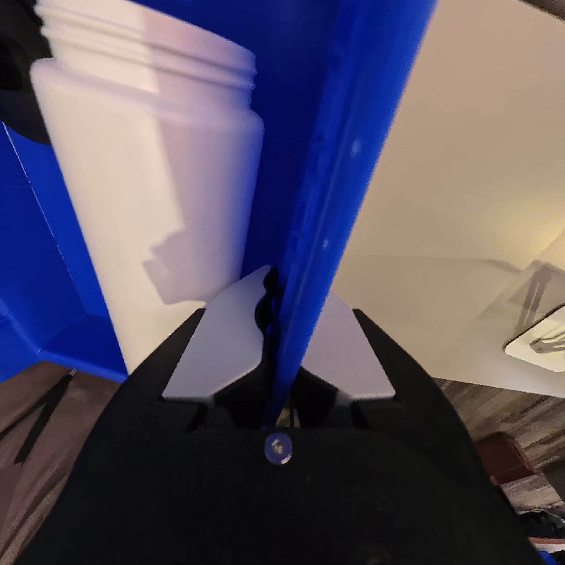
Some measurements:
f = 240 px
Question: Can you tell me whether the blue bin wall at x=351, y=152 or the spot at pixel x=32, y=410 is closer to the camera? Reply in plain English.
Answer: Of the two, the blue bin wall at x=351, y=152 and the spot at pixel x=32, y=410, the one nearest the camera is the blue bin wall at x=351, y=152.

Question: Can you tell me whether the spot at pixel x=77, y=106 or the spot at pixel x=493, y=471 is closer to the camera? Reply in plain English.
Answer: Of the two, the spot at pixel x=77, y=106 and the spot at pixel x=493, y=471, the one nearest the camera is the spot at pixel x=77, y=106.

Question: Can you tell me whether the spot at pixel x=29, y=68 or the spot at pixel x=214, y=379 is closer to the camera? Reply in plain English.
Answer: Of the two, the spot at pixel x=29, y=68 and the spot at pixel x=214, y=379, the one nearest the camera is the spot at pixel x=214, y=379.

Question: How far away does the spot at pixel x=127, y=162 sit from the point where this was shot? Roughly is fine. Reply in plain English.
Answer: By my estimate, the spot at pixel x=127, y=162 is 75 millimetres from the camera.

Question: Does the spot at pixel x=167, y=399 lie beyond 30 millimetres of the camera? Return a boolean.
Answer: true

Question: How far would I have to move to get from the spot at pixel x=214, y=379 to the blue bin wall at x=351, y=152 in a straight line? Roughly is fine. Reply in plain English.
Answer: The Euclidean distance from the spot at pixel x=214, y=379 to the blue bin wall at x=351, y=152 measures 66 millimetres.

